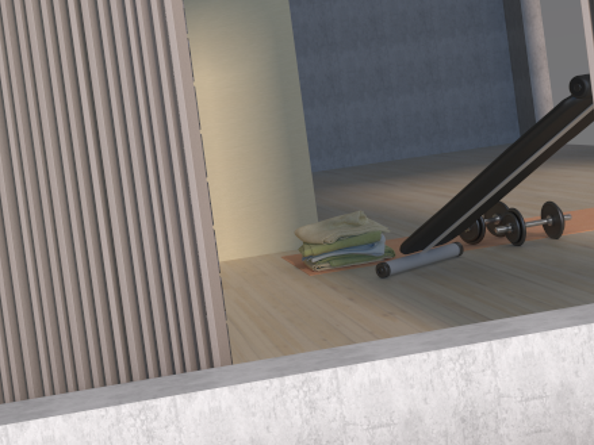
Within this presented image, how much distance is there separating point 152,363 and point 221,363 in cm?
15

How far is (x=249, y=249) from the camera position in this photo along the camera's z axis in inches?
246

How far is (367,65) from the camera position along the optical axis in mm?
11661

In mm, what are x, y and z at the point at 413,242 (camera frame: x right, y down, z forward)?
(478, 81, 4985)

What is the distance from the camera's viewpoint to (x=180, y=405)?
7.98ft

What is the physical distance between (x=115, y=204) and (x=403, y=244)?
2.58 metres

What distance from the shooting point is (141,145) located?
260cm

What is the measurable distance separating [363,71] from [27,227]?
9.31 m

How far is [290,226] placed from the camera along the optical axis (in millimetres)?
6270

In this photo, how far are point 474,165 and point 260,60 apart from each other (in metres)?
4.15

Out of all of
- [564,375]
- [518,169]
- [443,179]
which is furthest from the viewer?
[443,179]

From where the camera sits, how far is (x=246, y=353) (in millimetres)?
3956

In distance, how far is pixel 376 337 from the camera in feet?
13.0

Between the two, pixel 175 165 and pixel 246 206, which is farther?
pixel 246 206

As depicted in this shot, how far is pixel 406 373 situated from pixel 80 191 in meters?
0.79

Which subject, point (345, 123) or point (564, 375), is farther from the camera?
point (345, 123)

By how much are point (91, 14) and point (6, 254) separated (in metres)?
0.55

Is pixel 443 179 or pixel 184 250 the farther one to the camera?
pixel 443 179

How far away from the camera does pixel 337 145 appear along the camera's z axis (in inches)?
459

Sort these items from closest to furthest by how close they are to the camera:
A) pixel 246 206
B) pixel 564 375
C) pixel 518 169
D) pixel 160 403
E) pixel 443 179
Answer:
pixel 160 403 → pixel 564 375 → pixel 518 169 → pixel 246 206 → pixel 443 179

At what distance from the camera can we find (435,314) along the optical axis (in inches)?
165

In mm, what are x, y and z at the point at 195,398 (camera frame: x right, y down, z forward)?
(-204, 351, 2435)

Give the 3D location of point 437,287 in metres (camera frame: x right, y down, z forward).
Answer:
(0.54, 0.25, 4.69)
